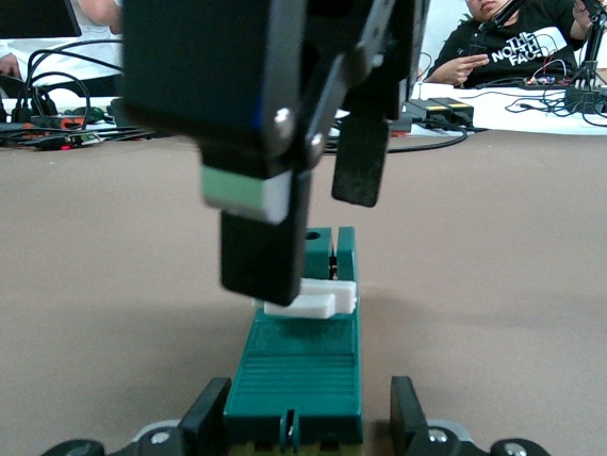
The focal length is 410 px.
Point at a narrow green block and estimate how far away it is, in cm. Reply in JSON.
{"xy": [301, 362], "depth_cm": 14.4}
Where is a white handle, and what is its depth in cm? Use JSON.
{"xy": [314, 299], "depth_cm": 14.9}
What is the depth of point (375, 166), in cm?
18.6
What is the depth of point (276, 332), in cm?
15.8
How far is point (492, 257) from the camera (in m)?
0.271
